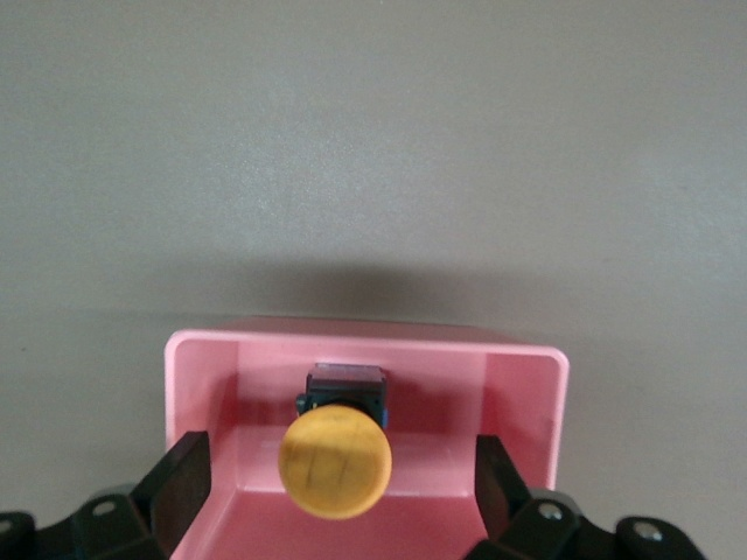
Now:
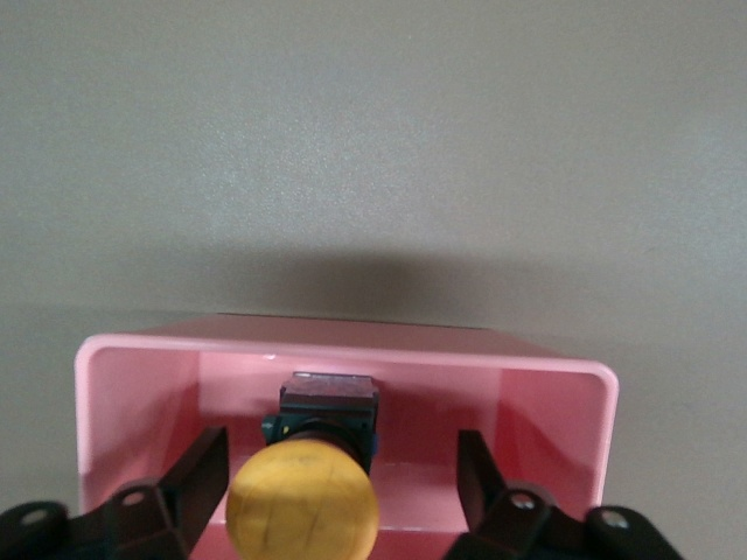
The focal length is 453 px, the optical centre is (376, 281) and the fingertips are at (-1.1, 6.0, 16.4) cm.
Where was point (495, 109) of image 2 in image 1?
[478, 147]
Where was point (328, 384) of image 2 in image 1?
[345, 372]
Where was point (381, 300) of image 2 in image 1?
[386, 304]
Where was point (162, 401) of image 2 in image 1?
[215, 385]
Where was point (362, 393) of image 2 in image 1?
[373, 378]
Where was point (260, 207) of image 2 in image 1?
[288, 228]
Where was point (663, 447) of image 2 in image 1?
[619, 422]
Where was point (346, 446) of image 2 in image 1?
[365, 412]
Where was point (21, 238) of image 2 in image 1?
[91, 255]
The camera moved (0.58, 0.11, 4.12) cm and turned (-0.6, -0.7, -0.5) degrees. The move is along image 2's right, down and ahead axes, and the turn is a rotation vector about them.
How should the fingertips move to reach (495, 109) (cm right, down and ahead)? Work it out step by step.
In image 1: (478, 147)
Lens distortion: small
Without the rotation = (478, 147) rotated by (0.6, 0.7, 0.5) degrees = (485, 142)
Shift in y = 142 − 109 = 33 px
Pixels from centre = 142 − 281 = -139 px
Depth = (focal length × move down − pixels from centre × move ahead) / shift = (453 × 0.11 − (-139) × 4.12) / 33 = (49.83 − (-572.68)) / 33 = 622.51 / 33 = 18.9 cm
Right of the camera = (x − centre x) × depth / focal length = (495 − 376) × 18.9 / 453 = 5.0 cm
Down from the camera = (y − centre y) × depth / focal length = (109 − 281) × 18.9 / 453 = -7.2 cm
Offset = (right, down, depth) − fingertips = (5.0, -7.2, 18.9) − (-1.1, 6.0, 16.4) = (6.1, -13.2, 2.5) cm
Is that point where the fingertips would close? no
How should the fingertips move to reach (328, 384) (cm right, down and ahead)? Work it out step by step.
In image 1: (345, 372)
Lens distortion: small
Without the rotation = (345, 372) rotated by (0.6, 0.7, 0.5) degrees = (350, 367)
Shift in x = 350 − 328 = 22 px
Pixels from centre = 350 − 376 = -26 px
Depth = (focal length × move right − pixels from centre × move ahead) / shift = (453 × 0.58 − (-26) × 4.12) / 22 = (262.74 − (-107.12)) / 22 = 369.86 / 22 = 16.8 cm
Right of the camera = (x − centre x) × depth / focal length = (328 − 376) × 16.8 / 453 = -1.8 cm
Down from the camera = (y − centre y) × depth / focal length = (384 − 281) × 16.8 / 453 = 3.8 cm
Offset = (right, down, depth) − fingertips = (-1.8, 3.8, 16.8) − (-1.1, 6.0, 16.4) = (-0.7, -2.2, 0.4) cm
Is that point where the fingertips would close? no
